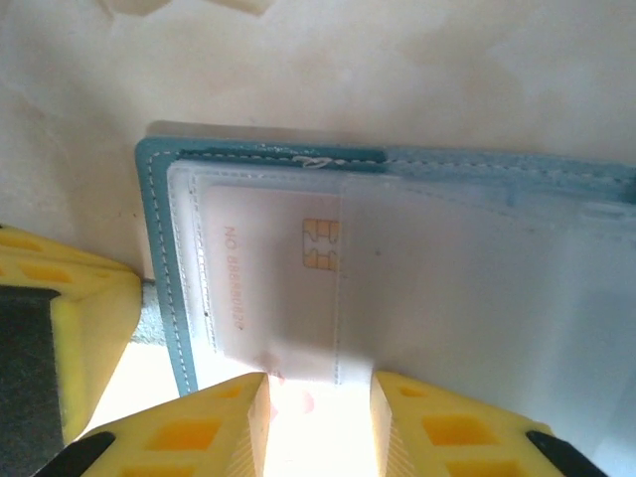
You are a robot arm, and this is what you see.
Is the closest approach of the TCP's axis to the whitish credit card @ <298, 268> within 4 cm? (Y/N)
Y
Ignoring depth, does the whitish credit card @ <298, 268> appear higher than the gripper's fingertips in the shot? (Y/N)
Y.
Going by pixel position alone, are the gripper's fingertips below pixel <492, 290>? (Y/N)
Y.
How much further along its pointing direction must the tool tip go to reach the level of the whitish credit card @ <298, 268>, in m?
To be level with the whitish credit card @ <298, 268>, the gripper must still advance 0.007 m.
